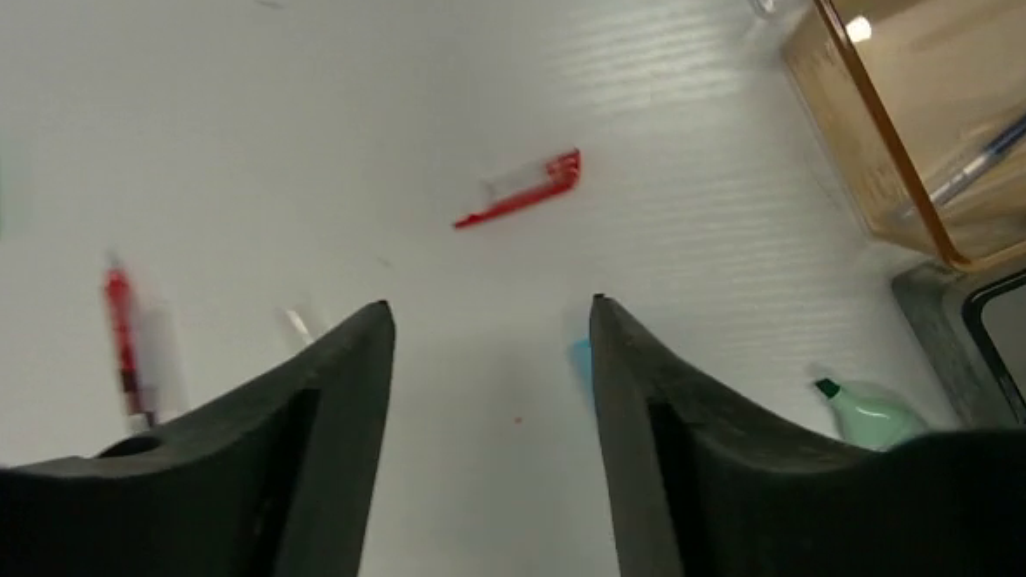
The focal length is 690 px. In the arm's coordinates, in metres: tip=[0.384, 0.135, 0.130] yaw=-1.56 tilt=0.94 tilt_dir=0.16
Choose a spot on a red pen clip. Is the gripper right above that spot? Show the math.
Red pen clip: at (529, 186)
Going straight down, the gripper lands at: (557, 295)
Gap right in the image ≈ -0.009 m
Gap up in the image ≈ 0.038 m
Image right, in the arm's axes = (cos(yaw), sin(yaw)) = (cos(-1.56), sin(-1.56)) = (0.011, -1.000)
Image up, in the arm's axes = (-sin(yaw), cos(yaw)) = (1.000, 0.011)
Move = gap right · image right + gap up · image up = -0.009 · (0.011, -1.000) + 0.038 · (1.000, 0.011) = (0.038, 0.009) m
Goal = tip + move = (0.384, 0.135) + (0.038, 0.009) = (0.422, 0.144) m
Length of the move = √(0.038² + 0.009²) = 0.039 m
Lined up (within 0.02 m)? 0.039 ≥ 0.02, so no
